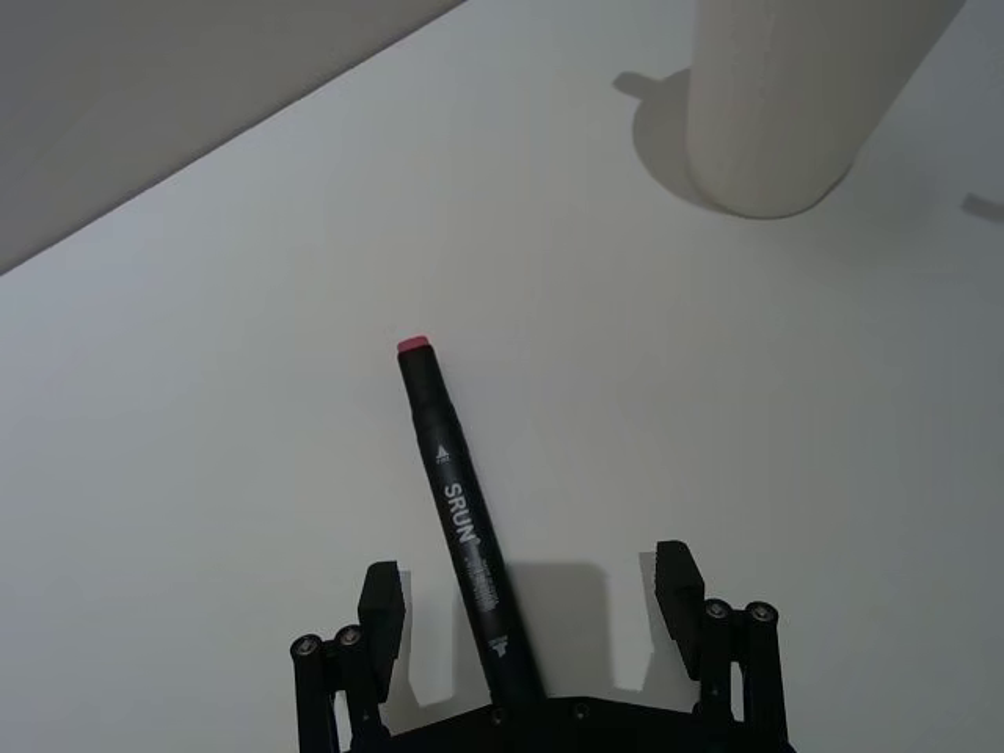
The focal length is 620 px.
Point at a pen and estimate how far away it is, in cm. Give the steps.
Position in the image: (455, 502)
Opposite edges: (443, 529), (488, 516)
Span in the image = sqrt((488 - 443)^2 + (529 - 516)^2) = 47 px
True span ≈ 1.4 cm
Depth = focal length * true span / span in the image = 620 * 1.4 / 47 = 18.5 cm
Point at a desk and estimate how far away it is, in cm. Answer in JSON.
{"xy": [237, 469], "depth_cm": 21.1}
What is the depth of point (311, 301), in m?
0.241
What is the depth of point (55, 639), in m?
0.188
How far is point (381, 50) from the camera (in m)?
0.306
